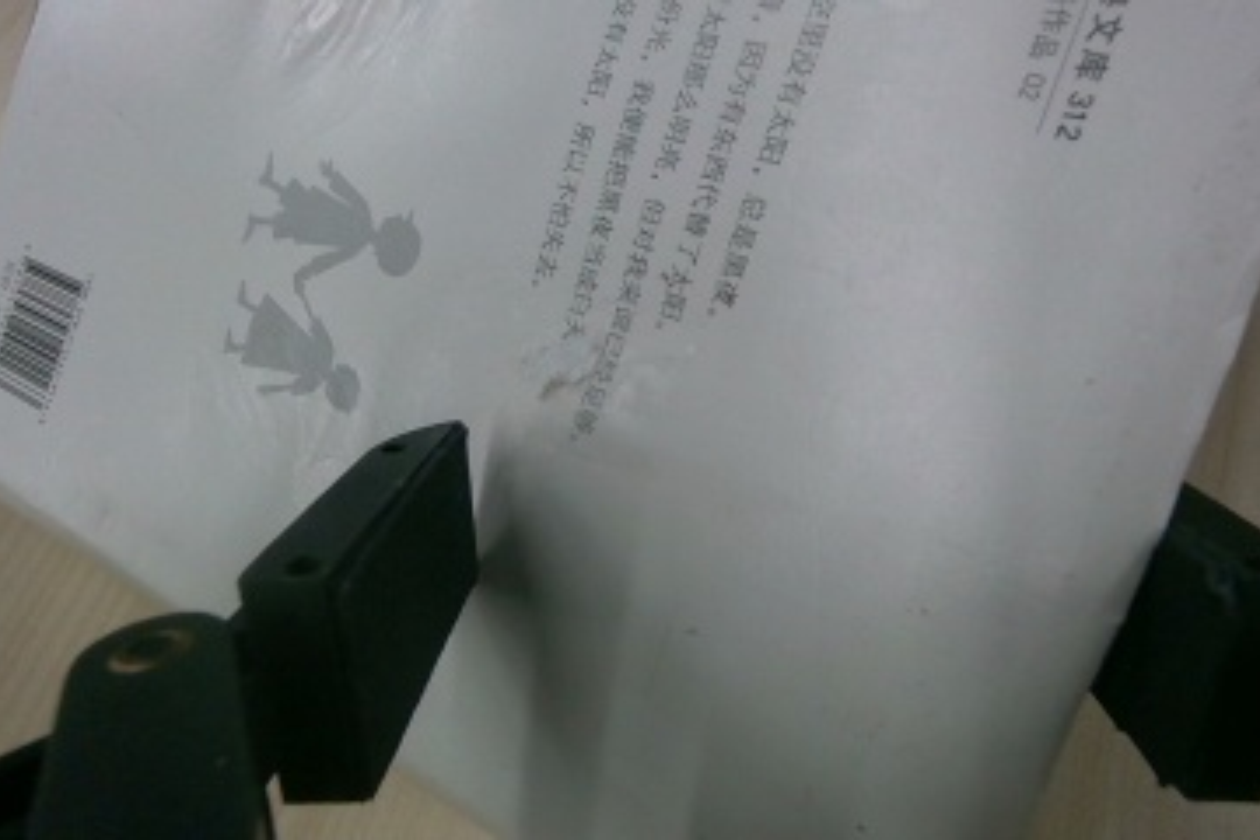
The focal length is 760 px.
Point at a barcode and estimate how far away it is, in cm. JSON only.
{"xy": [36, 327], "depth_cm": 15.9}
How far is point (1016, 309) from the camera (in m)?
0.08
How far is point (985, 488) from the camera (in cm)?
8.3
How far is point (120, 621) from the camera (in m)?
0.17
